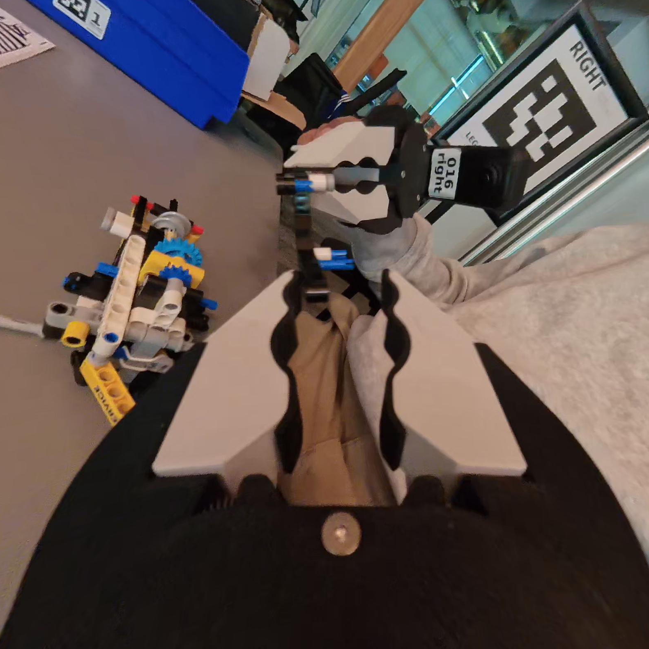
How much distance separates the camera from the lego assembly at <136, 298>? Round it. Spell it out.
Fifteen centimetres.

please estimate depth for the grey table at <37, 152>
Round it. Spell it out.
Twenty-two centimetres.

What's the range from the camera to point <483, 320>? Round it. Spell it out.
Twenty-six centimetres.

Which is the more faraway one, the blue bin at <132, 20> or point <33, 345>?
The blue bin at <132, 20>.

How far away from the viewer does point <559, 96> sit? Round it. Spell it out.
Fifty-seven centimetres.

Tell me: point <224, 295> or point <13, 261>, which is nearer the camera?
Point <13, 261>.

